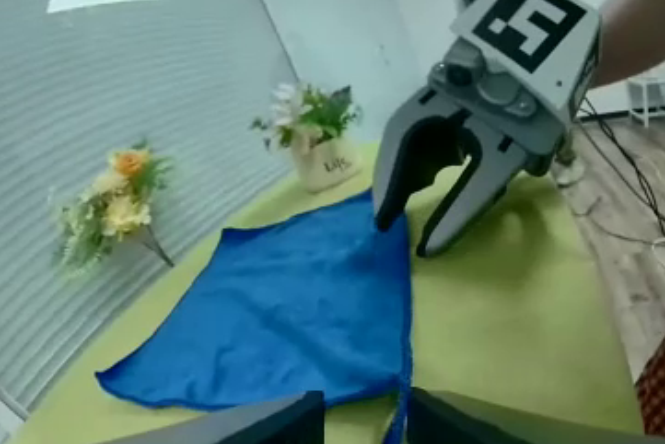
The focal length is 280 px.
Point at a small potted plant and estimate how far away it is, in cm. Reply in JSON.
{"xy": [308, 122], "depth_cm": 40.6}
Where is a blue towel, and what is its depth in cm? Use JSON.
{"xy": [297, 304], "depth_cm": 20.0}
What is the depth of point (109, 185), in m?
0.344
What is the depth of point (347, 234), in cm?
27.6
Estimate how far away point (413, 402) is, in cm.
10.0
